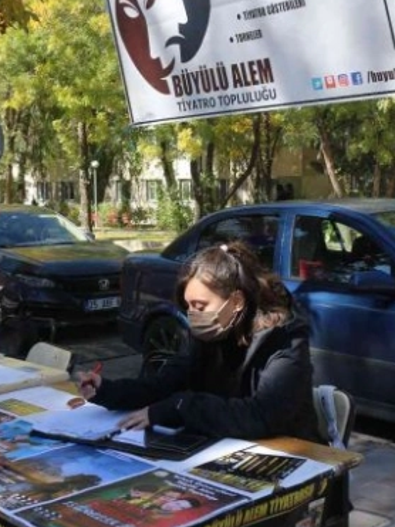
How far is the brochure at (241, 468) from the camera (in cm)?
232.4
